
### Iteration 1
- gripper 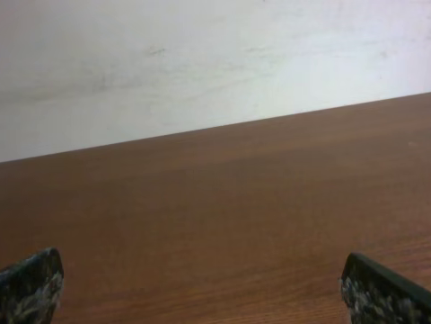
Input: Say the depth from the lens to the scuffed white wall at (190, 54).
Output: 21.9 inches
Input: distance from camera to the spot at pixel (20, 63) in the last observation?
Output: 20.8 inches

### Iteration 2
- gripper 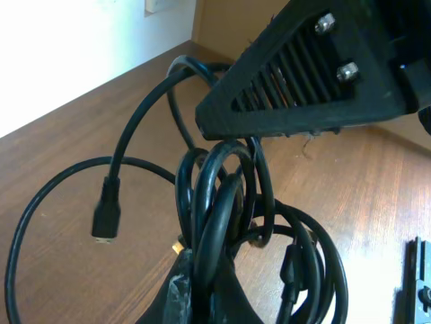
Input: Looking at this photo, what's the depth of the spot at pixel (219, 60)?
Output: 35.9 inches
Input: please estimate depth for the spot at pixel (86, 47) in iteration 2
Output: 24.0 inches
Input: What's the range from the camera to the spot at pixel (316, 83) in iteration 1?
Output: 24.0 inches

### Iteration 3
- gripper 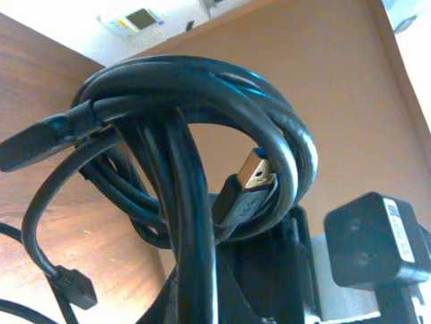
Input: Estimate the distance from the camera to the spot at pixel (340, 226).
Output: 6.6 inches
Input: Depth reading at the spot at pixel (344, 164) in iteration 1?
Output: 17.6 inches

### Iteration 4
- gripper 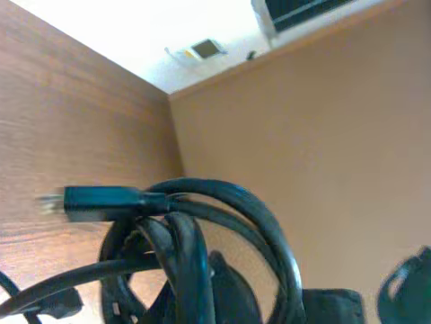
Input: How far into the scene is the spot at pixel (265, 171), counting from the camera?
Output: 34.4 inches
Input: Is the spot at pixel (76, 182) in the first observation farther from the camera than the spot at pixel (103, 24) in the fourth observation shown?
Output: no
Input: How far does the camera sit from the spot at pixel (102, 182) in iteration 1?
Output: 19.4 inches
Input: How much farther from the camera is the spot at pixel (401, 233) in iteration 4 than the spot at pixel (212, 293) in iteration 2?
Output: 26.3 inches
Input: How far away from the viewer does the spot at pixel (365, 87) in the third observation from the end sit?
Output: 4.6 inches
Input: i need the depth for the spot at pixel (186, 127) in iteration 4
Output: 38.6 inches
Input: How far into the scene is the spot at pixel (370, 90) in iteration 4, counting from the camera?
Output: 31.6 inches
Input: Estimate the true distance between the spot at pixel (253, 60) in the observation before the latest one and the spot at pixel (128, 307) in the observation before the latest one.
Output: 29.4 inches
